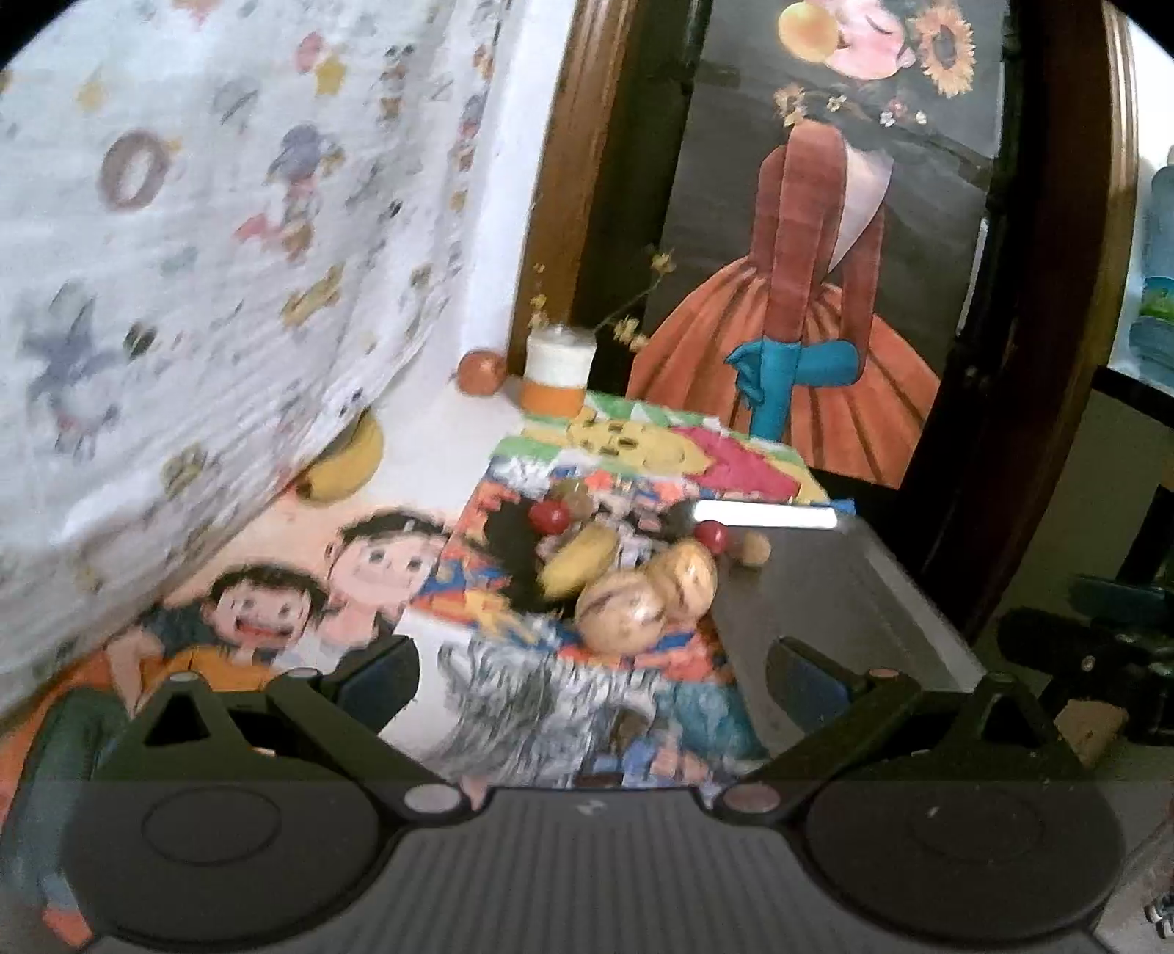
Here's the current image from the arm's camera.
(1) If both were the same real size, which would look bigger in the photo: the brown fruit at 483,369 or the yellow fruit at 593,548?
Solution: the yellow fruit
(2) Would the brown fruit at 483,369 need a longer hook than the red fruit at 548,514 to pull it in to the camera?
Solution: yes
